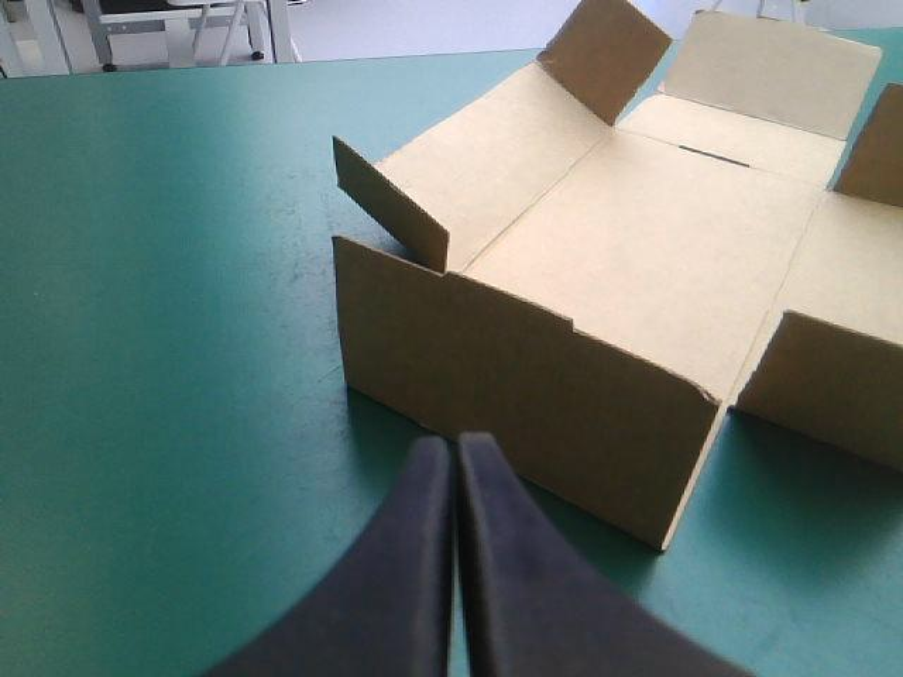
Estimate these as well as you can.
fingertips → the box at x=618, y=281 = 34.1 centimeters
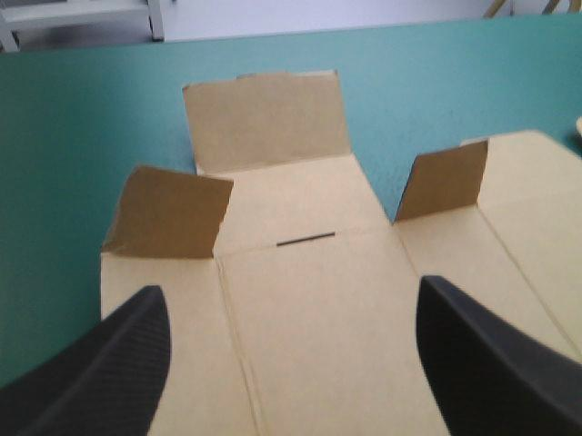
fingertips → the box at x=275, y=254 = 31.4 centimeters
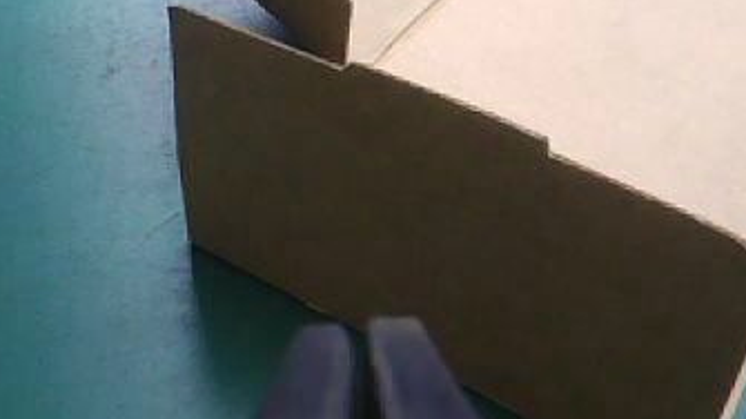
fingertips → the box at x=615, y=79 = 35.4 centimeters
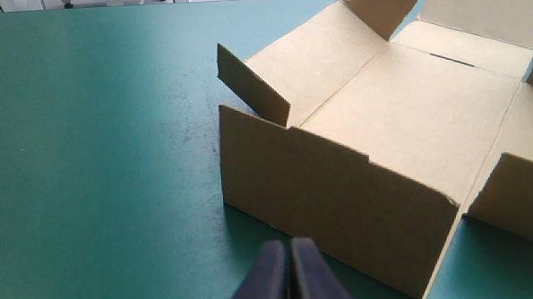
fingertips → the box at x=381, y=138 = 34.9 centimeters
